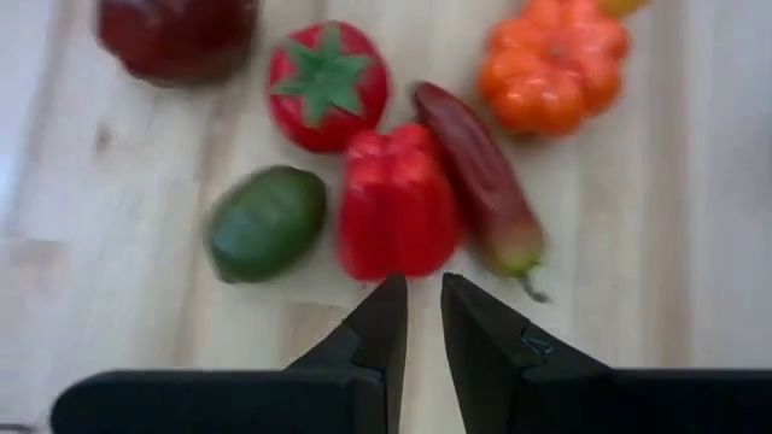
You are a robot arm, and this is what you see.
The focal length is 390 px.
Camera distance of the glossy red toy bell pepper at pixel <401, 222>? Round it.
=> The estimated depth of the glossy red toy bell pepper at pixel <401, 222> from the camera is 18 cm.
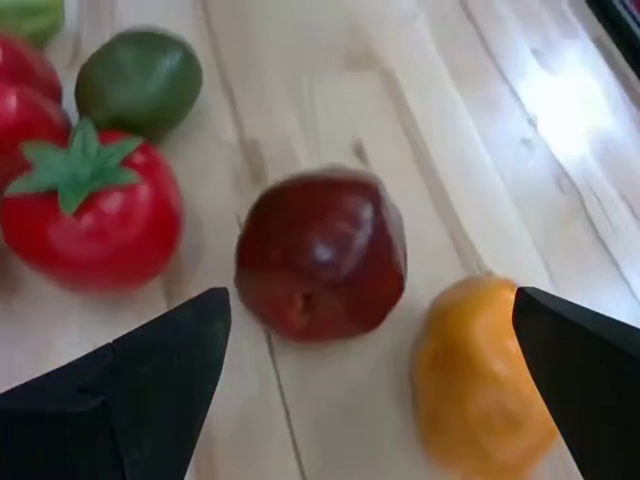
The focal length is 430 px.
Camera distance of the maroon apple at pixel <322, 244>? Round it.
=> The estimated depth of the maroon apple at pixel <322, 244> from the camera is 16 cm.
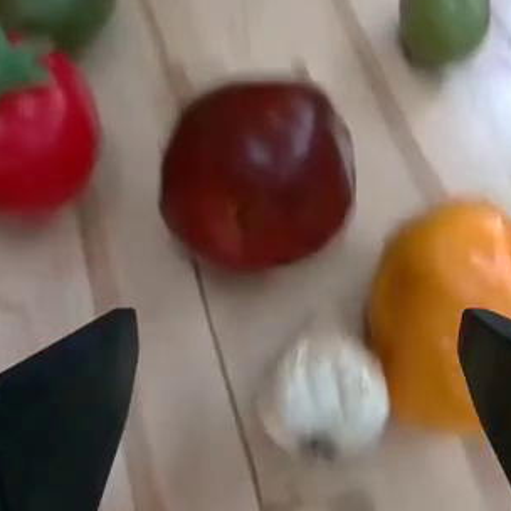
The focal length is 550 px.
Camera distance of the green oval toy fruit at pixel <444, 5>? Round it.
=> The estimated depth of the green oval toy fruit at pixel <444, 5> from the camera is 28 cm.
